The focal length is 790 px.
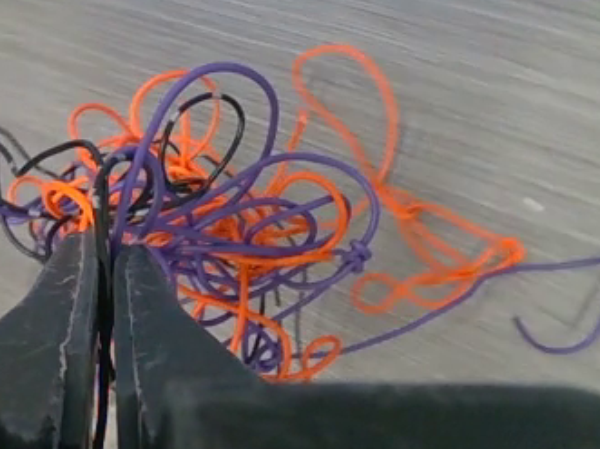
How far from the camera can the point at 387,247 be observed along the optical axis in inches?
12.89

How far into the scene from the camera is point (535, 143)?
32.4cm

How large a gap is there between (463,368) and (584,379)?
0.04 metres

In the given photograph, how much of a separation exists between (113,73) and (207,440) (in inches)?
14.43

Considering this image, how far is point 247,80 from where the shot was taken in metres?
0.36

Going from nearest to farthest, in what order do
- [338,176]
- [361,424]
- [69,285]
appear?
[361,424] → [69,285] → [338,176]

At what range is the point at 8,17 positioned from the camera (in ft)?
1.33

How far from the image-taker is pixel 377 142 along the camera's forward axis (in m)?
0.34

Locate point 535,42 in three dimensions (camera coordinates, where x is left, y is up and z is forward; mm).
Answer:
(-91, 73, 334)

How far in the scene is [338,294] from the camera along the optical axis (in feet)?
1.07

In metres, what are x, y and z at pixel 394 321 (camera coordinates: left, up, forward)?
(-0.034, -0.037, 0.320)

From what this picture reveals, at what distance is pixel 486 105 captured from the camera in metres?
0.33

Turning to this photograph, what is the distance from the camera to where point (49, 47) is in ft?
1.29

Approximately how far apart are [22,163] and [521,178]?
8.99 inches

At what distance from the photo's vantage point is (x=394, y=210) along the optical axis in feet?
1.08

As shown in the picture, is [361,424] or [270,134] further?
[270,134]

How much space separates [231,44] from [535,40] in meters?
0.13

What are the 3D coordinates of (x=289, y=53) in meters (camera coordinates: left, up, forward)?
(0.006, 0.078, 0.359)

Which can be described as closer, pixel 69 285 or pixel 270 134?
pixel 69 285

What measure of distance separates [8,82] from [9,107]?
0.052 ft

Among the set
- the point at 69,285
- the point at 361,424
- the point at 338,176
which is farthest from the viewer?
the point at 338,176

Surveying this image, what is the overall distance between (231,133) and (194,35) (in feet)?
0.19
